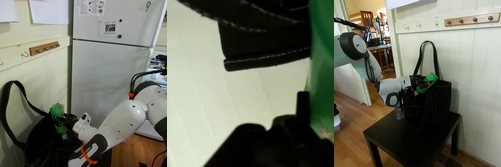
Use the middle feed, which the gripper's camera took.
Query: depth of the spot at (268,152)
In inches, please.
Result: about 4.6 in
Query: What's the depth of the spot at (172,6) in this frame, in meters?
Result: about 0.518 m
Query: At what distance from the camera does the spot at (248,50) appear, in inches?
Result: about 8.3 in
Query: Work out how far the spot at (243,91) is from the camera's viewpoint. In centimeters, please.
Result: about 49.5 cm
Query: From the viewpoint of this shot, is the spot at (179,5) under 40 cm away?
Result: no
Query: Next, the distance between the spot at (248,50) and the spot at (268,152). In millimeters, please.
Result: about 110 mm
